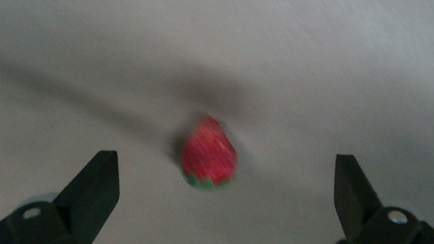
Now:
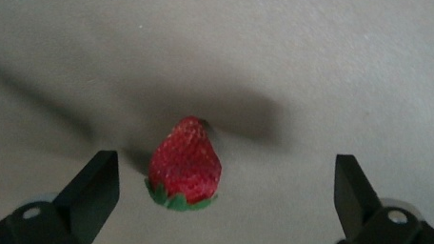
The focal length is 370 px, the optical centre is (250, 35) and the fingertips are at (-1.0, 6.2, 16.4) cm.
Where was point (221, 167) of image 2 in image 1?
[236, 155]
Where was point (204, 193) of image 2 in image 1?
[226, 177]
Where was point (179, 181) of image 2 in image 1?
[207, 170]
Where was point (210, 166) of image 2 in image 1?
[229, 156]
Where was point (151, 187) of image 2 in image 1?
[186, 175]
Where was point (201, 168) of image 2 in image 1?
[222, 158]
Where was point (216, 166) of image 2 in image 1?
[233, 156]
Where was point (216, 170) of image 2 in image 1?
[233, 158]
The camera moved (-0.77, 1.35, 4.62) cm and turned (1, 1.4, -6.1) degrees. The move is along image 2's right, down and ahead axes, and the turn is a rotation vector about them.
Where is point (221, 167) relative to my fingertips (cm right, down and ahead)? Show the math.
Same point in image 1: (236, 155)
Lens distortion: small
With the camera's turn undone = (236, 155) rotated by (-1, -1.4, 6.1) degrees = (214, 160)
Parallax in x = 214 - 221 = -7 px, too small to triangulate
Depth ≈ 16.1 cm
Right of the camera = (x - centre x) * depth / focal length = (221 - 250) * 16.1 / 370 = -1.3 cm
Down from the camera = (y - centre y) * depth / focal length = (167 - 35) * 16.1 / 370 = 5.7 cm
From the fingertips = (right, down, depth) - fingertips = (-1.3, 5.7, 16.1) - (-1.0, 6.2, 16.4) = (-0.3, -0.5, -0.3) cm
If I closed now, would that point be between the fingertips? yes
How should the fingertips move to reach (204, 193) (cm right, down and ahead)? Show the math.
Same point in image 1: (226, 177)
Lens distortion: small
With the camera's turn undone = (226, 177) rotated by (-1, -1.4, 6.1) degrees = (201, 181)
Parallax in y = 181 - 193 = -12 px
Pixels from centre = 181 - 35 = 146 px
Depth = (focal length * move down - pixels from centre * move ahead) / parallax = (370 * 1.35 - 146 * 4.62) / (-12) = (499.5 - 674.52) / (-12) = -175.02 / (-12) = 14.6 cm
Right of the camera = (x - centre x) * depth / focal length = (204 - 250) * 14.6 / 370 = -1.8 cm
Down from the camera = (y - centre y) * depth / focal length = (193 - 35) * 14.6 / 370 = 6.2 cm
From the fingertips = (right, down, depth) - fingertips = (-1.8, 6.2, 14.6) - (-1.0, 6.2, 16.4) = (-0.8, 0.0, -1.8) cm
If I closed now, would that point be between the fingertips? yes
